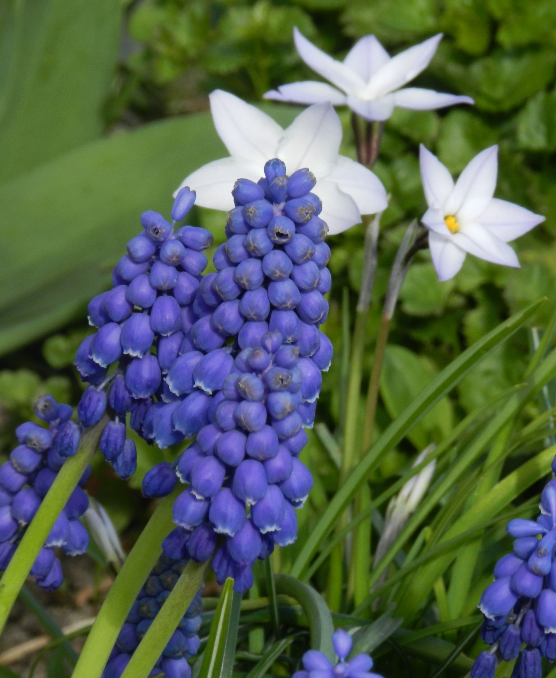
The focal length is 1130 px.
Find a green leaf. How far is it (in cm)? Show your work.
Position in the image: (404, 427)
Opposite edges: (290, 571), (542, 299)
Size in the image = sqrt((542 - 290)^2 + (571 - 299)^2) = 371 px
True size: about 7.5 cm
Depth = focal length * true size / size in the image = 1130 * 7.5 / 371 = 22.8 cm
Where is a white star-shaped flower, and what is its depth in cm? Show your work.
Position in the image: (296, 154)
Opposite edges: (221, 138), (384, 189)
Size in the image = sqrt((384 - 221)^2 + (189 - 138)^2) = 171 px
True size: about 3.3 cm
Depth = focal length * true size / size in the image = 1130 * 3.3 / 171 = 21.8 cm
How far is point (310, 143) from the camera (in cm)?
22.0
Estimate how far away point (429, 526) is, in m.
0.25
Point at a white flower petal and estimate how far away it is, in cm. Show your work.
Position in the image: (220, 181)
Opposite edges: (174, 196), (260, 164)
Size in the image = sqrt((260 - 174)^2 + (196 - 164)^2) = 92 px
True size: about 1.8 cm
Depth = focal length * true size / size in the image = 1130 * 1.8 / 92 = 22.1 cm
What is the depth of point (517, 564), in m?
0.18
